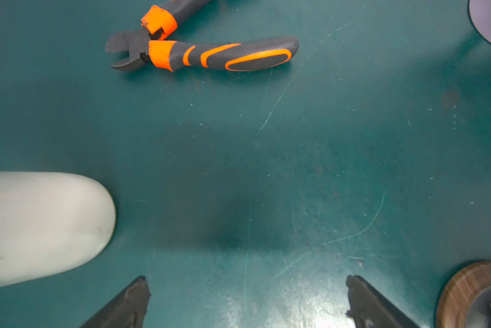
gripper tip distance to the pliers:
149 mm
